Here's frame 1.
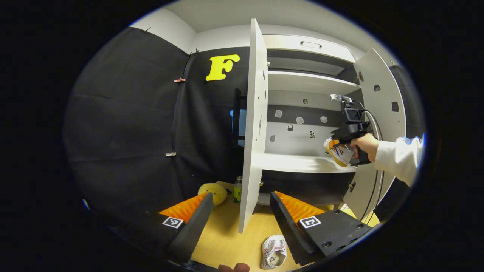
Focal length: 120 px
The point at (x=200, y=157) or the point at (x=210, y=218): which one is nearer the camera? the point at (x=210, y=218)
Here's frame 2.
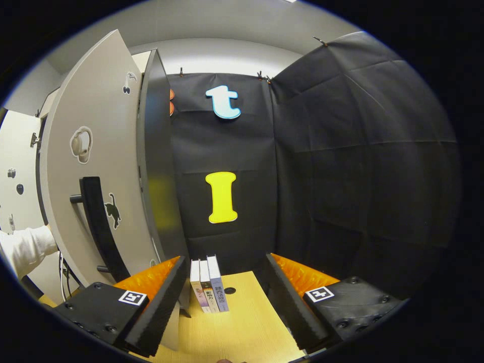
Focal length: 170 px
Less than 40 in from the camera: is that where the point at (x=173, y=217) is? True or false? true
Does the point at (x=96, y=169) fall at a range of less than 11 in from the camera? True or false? true
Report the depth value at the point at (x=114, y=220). around 7.2 in
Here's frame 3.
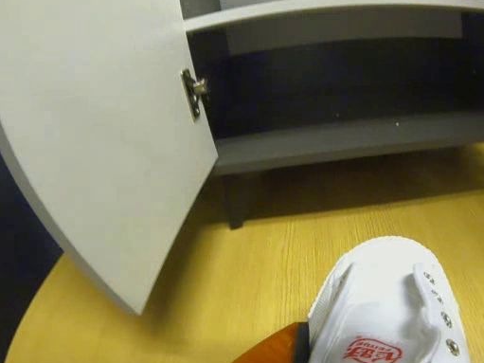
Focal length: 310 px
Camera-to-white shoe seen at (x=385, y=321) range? around 4.6 in
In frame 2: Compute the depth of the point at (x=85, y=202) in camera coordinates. around 3.7 in
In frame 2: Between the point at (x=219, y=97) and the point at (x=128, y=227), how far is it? around 38.4 in
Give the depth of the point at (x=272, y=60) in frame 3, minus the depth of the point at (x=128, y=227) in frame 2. 12.3 in
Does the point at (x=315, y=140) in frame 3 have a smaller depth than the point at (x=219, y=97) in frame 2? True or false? true
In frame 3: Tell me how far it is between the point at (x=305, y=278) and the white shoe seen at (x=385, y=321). around 8.8 in
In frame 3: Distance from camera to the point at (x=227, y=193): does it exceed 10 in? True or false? true
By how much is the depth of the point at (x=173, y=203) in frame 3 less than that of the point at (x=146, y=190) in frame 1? 10.8 in
